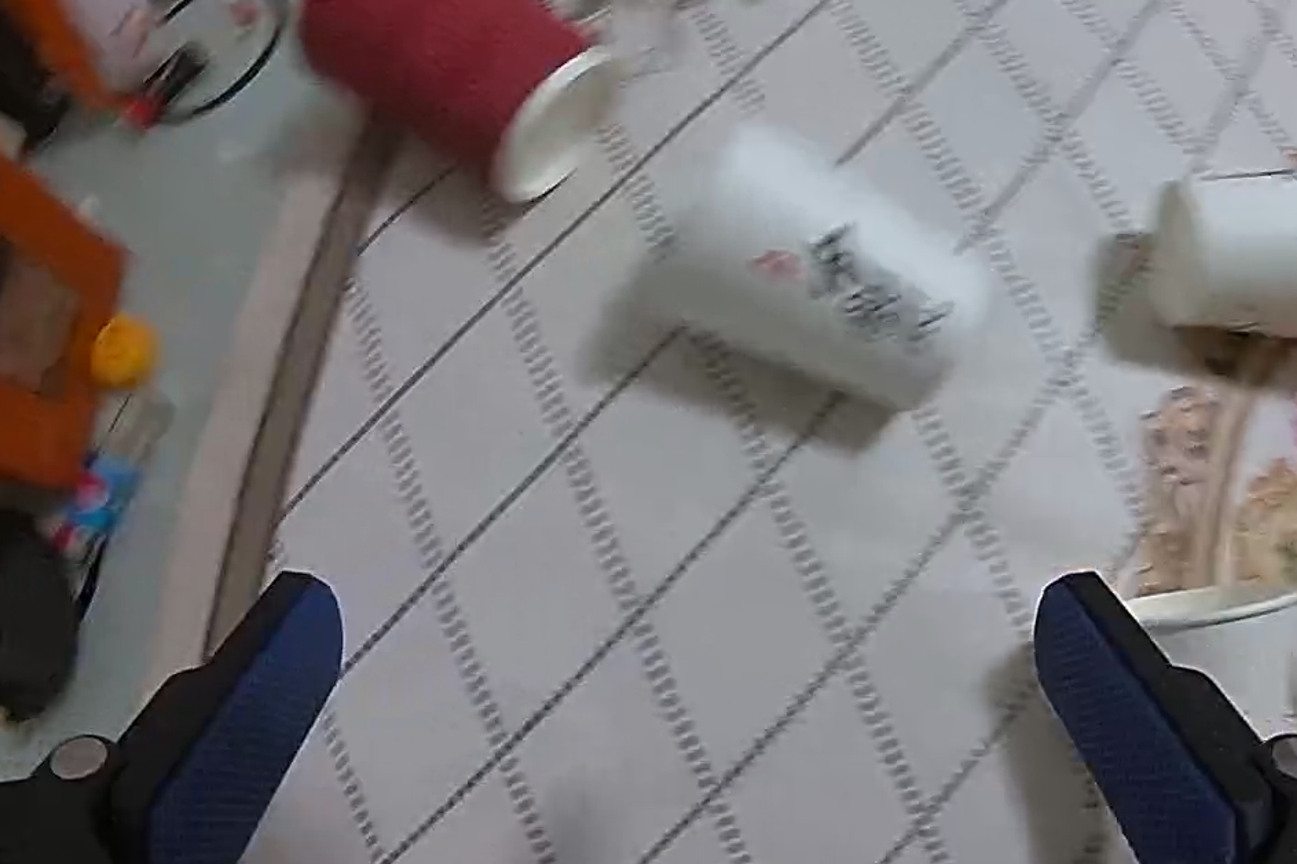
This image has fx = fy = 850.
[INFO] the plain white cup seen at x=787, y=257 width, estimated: 6.0 cm
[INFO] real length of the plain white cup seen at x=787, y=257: 9.1 cm
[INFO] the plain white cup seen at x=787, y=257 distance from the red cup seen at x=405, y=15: 16.1 cm
